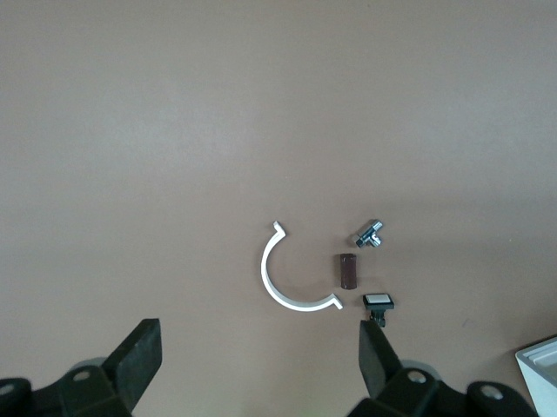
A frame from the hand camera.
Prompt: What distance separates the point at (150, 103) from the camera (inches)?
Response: approx. 23.4 inches

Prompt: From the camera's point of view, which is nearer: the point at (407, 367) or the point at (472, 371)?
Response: the point at (407, 367)

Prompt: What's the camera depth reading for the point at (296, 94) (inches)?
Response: approx. 23.1 inches

